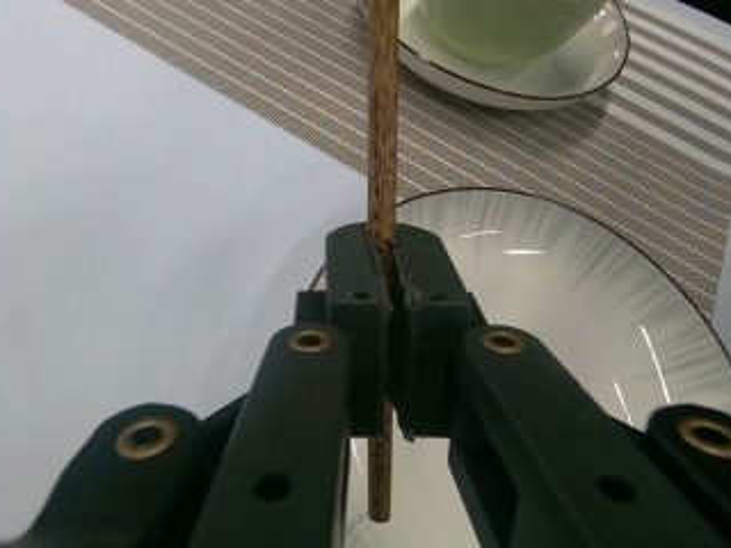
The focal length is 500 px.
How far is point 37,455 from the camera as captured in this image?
0.17 m

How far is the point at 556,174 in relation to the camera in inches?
11.54

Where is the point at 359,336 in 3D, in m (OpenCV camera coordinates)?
(-0.001, 0.011, 0.086)

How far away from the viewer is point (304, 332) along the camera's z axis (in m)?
0.08

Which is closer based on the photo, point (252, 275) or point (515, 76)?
point (252, 275)

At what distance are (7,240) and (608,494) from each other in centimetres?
24.3

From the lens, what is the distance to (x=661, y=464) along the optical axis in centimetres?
6.2

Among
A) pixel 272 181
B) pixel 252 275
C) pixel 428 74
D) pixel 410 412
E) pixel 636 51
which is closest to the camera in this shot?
pixel 410 412

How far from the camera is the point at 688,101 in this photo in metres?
0.35

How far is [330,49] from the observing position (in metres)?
0.31

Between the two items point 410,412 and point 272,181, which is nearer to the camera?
point 410,412

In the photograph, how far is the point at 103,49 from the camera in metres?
0.27

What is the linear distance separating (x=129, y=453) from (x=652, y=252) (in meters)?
0.29

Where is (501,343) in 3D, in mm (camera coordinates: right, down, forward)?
(22, 11, 80)

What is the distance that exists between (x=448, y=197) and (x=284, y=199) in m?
0.08

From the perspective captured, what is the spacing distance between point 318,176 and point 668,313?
17.6 centimetres

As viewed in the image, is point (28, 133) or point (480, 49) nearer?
point (28, 133)

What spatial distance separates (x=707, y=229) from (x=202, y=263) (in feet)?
0.94

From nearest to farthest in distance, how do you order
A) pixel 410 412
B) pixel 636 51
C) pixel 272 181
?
pixel 410 412 → pixel 272 181 → pixel 636 51

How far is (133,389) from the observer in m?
0.19

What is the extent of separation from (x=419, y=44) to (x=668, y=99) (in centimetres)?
18.1

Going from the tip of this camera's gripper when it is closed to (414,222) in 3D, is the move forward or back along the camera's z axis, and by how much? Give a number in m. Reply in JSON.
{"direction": "forward", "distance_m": 0.108}

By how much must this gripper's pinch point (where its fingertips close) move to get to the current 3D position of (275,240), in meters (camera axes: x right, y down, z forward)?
(-0.044, -0.011, 0.128)

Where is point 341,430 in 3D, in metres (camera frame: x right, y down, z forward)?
(-0.003, 0.019, 0.061)

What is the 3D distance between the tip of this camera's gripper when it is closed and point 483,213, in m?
0.13

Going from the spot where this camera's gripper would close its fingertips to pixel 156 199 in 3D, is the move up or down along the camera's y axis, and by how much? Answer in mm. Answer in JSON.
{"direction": "up", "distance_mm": 31}

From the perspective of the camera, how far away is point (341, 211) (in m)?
0.25
